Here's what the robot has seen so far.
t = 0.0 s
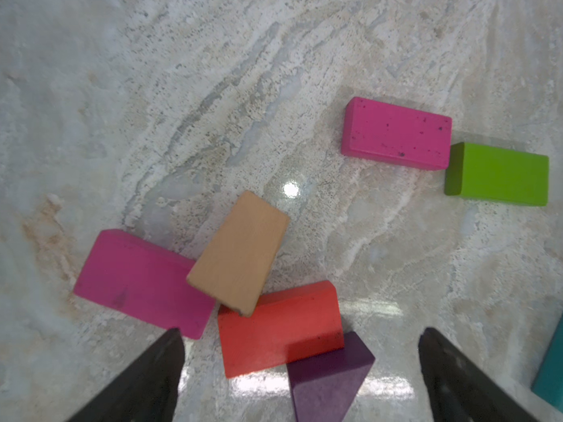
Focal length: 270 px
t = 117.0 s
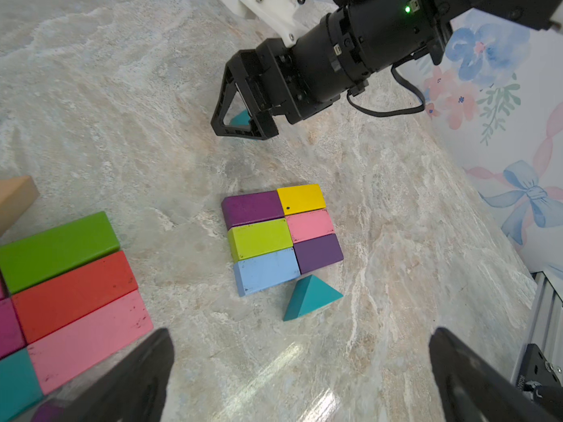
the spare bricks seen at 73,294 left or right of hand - Left
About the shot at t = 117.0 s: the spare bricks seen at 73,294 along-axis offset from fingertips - 0.06 m
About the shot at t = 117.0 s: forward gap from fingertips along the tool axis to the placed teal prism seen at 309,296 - 0.12 m
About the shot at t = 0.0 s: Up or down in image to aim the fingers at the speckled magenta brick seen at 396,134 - Up
